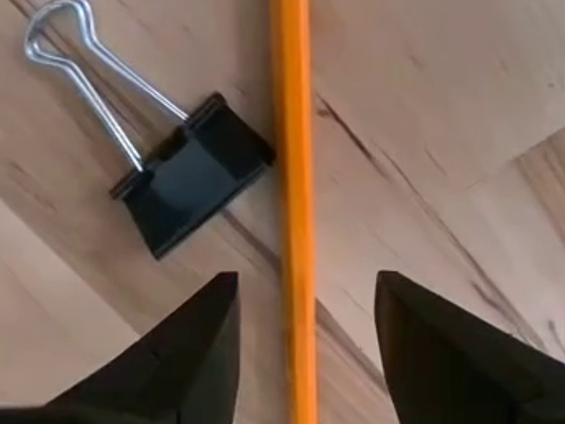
Prompt: If this photo were rotated 90 degrees counterclockwise, would the orange pencil at (299, 166) be above or below the binder clip at (212, 158)?
Response: above

Prompt: If this photo were mirrored horizontally, would the binder clip at (212, 158) appear to the right or left of the orange pencil at (299, 166)?
Response: right

